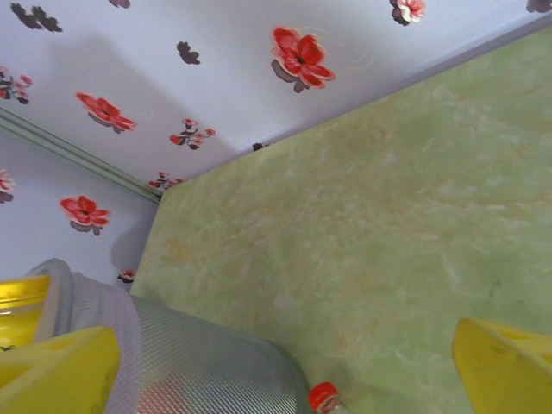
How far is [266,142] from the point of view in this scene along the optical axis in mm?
675

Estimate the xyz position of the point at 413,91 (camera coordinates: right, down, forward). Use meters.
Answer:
(0.192, -0.164, 0.473)

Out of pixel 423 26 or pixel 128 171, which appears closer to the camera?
pixel 423 26

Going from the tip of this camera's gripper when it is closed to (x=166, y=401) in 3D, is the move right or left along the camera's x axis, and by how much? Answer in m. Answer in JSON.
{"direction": "left", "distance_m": 0.080}

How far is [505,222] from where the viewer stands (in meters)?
0.325

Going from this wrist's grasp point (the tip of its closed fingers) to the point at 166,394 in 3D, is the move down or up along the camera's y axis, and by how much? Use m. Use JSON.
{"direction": "down", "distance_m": 0.097}

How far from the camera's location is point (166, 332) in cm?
26.3

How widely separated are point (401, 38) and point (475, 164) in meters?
0.202

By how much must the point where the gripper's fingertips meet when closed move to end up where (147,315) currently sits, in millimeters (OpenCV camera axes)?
(-102, 46, 163)

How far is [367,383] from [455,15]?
443 mm

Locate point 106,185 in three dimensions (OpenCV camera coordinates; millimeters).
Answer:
(-446, -56, 866)

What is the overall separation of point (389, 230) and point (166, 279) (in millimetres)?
489

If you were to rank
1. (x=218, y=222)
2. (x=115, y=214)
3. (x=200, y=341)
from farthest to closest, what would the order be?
(x=115, y=214) → (x=218, y=222) → (x=200, y=341)

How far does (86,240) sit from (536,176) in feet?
2.858

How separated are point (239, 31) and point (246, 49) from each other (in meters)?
0.029

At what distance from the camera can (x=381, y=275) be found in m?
0.389

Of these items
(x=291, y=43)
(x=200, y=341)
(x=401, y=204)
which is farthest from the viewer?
(x=291, y=43)

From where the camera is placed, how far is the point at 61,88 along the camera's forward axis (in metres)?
0.631

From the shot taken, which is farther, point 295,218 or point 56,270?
point 295,218

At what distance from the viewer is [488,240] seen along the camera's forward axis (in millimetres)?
329

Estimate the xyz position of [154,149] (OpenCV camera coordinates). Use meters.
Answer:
(-0.284, -0.133, 0.770)

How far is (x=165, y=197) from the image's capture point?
0.885 meters

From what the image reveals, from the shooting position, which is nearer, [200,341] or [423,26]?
[200,341]

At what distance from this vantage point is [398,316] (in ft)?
1.167

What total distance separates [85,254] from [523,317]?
84.6cm

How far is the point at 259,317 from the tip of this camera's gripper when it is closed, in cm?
41.4

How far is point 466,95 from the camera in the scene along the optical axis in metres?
0.415
